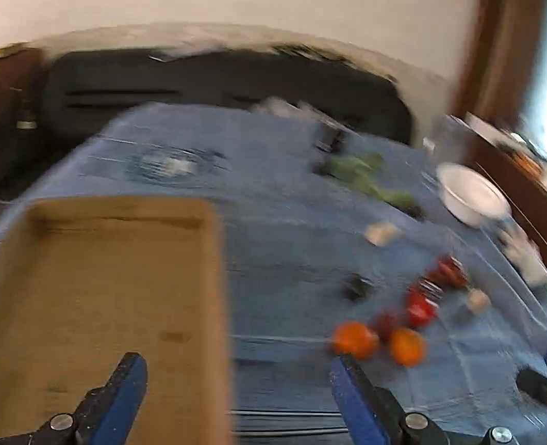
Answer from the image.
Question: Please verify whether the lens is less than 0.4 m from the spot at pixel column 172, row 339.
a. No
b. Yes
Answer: b

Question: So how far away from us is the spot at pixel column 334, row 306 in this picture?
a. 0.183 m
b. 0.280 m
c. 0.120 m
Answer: b

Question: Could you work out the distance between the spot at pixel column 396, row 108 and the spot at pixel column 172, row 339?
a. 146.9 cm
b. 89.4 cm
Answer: a

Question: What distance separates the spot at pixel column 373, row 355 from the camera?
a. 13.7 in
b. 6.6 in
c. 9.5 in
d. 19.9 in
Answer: c

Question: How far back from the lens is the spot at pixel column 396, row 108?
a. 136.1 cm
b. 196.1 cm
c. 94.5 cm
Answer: a

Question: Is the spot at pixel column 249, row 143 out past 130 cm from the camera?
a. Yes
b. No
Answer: b

